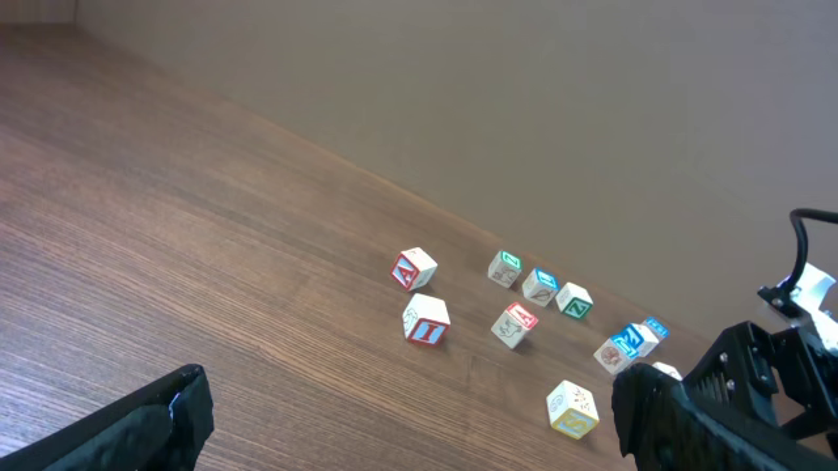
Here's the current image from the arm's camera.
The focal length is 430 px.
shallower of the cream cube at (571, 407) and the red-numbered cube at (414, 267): the cream cube
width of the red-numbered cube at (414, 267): 3.6 centimetres
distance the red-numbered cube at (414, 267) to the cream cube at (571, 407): 18.2 centimetres
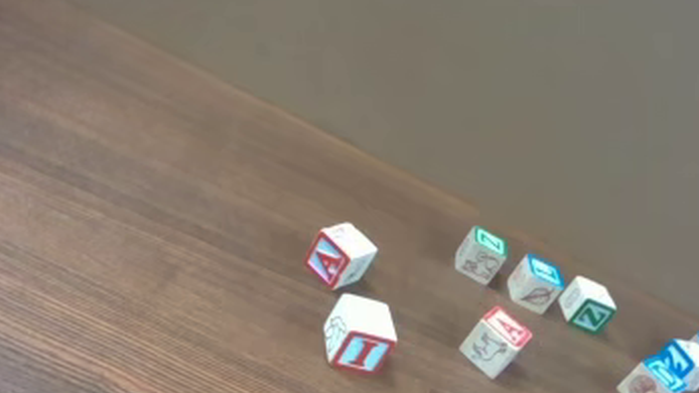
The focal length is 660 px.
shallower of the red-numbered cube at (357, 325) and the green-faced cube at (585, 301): the red-numbered cube
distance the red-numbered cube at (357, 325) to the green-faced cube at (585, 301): 25.0 centimetres
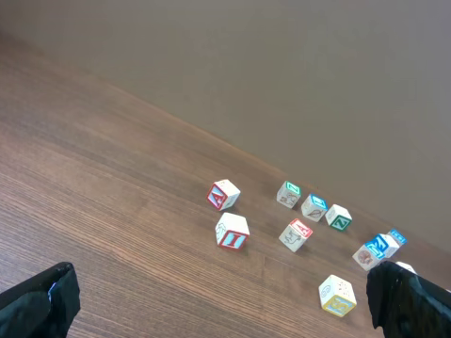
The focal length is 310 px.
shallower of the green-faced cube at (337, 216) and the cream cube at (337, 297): the cream cube
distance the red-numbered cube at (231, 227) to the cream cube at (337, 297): 14.4 centimetres
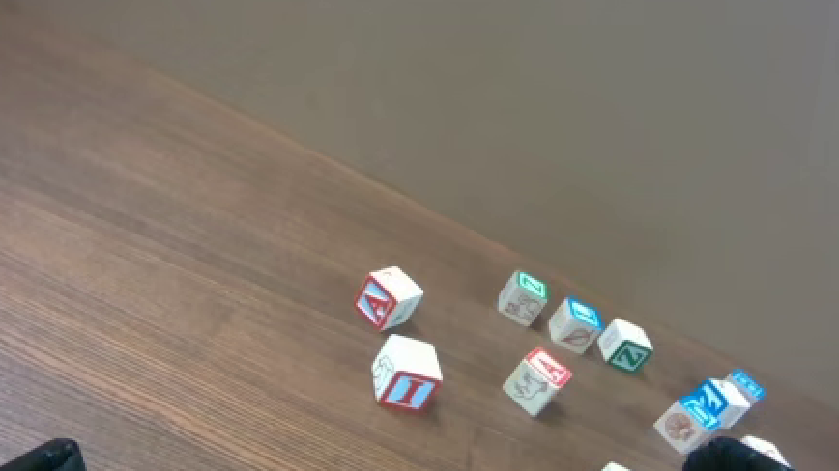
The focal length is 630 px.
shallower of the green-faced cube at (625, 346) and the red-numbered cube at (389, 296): the red-numbered cube
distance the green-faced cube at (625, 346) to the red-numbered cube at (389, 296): 23.1 centimetres
